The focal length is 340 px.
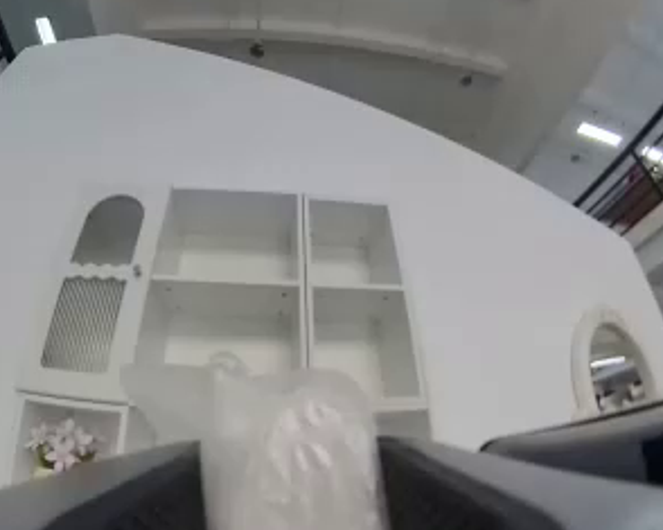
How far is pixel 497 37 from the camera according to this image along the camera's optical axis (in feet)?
14.174

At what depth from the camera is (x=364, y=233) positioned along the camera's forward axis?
121.2cm

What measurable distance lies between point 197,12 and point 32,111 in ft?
11.070

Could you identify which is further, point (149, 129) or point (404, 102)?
point (404, 102)

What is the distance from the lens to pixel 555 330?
4.318 feet

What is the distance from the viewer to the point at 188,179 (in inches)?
51.38

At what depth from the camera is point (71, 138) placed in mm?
1309

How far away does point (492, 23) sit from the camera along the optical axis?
13.660ft

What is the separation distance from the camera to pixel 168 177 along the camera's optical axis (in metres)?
1.289

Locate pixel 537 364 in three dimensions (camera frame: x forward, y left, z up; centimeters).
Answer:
(120.8, -80.4, -37.7)

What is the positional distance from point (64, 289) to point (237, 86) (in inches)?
59.28

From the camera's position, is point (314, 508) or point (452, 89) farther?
point (452, 89)

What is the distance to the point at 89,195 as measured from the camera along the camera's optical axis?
0.875 meters

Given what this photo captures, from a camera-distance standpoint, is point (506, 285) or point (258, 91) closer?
point (506, 285)

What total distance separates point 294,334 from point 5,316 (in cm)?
99.7

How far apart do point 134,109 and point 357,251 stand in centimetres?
136.2

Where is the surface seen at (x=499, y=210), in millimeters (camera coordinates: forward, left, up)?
(1625, -838, 268)
